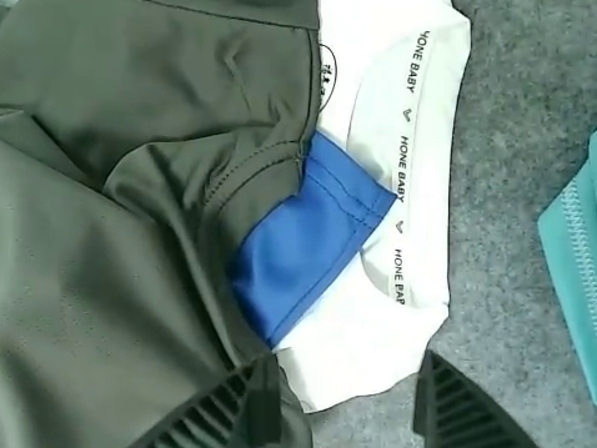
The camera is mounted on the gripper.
**Question:** For a two-finger grasp, how wide is the blue shirt @ x=300, y=236 in cm? No need to be exact.
**Answer:** 4

**Question:** Give the true size of the blue shirt @ x=300, y=236 along its longest axis. Give it in cm. No need to be exact.
**Answer:** 8

